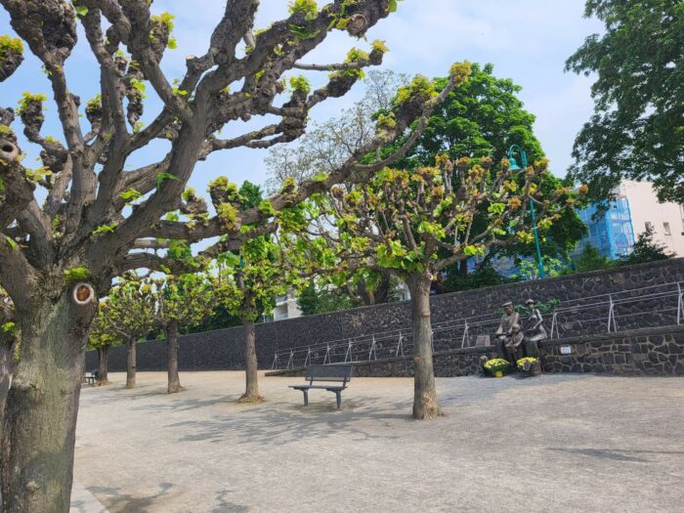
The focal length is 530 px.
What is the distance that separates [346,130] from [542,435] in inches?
1006

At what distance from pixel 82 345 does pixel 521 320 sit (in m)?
14.2

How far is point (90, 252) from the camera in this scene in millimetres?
4812

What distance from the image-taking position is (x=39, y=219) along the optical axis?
4.65m

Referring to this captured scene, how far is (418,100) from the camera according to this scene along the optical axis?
820 cm

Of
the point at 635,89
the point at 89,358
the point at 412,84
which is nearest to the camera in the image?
the point at 412,84

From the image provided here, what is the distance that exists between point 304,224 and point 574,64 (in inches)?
849

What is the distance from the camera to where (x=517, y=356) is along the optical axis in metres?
14.8

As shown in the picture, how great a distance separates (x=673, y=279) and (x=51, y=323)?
16289mm

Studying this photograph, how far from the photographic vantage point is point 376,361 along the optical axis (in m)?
20.1

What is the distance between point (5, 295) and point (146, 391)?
41.4 feet

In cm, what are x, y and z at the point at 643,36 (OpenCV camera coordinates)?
(1096, -799, 1916)

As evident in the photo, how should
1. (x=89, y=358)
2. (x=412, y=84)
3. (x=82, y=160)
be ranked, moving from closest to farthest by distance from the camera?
(x=82, y=160)
(x=412, y=84)
(x=89, y=358)

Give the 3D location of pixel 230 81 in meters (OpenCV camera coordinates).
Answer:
(-1.04, -1.62, 4.88)

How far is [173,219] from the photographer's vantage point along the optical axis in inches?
250

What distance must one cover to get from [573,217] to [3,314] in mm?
26113

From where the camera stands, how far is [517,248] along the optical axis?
27391mm

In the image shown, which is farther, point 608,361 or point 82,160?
point 608,361

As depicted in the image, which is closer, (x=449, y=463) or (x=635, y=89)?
(x=449, y=463)

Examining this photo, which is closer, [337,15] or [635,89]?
[337,15]

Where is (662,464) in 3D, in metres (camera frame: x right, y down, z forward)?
(3.77, 2.45, 6.20)

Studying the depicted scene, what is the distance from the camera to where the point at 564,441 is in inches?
306

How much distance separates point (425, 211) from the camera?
34.7ft
